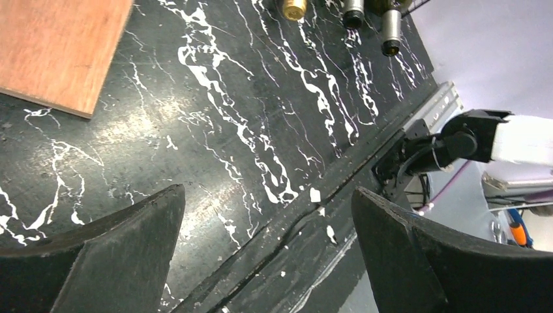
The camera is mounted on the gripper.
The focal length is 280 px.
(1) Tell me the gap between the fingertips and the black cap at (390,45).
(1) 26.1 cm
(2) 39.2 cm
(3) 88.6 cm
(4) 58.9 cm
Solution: (2) 39.2 cm
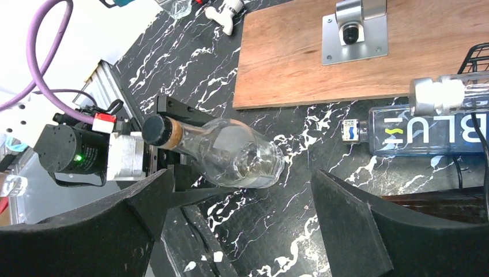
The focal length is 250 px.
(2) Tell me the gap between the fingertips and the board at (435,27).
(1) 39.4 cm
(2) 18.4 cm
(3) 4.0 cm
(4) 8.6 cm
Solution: (1) 39.4 cm
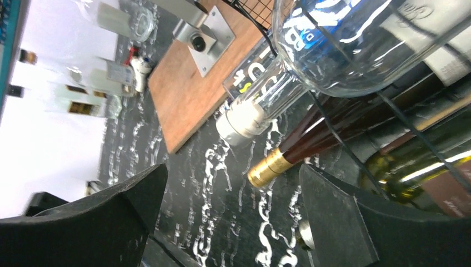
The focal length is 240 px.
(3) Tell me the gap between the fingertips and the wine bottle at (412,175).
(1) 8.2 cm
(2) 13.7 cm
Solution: (2) 13.7 cm
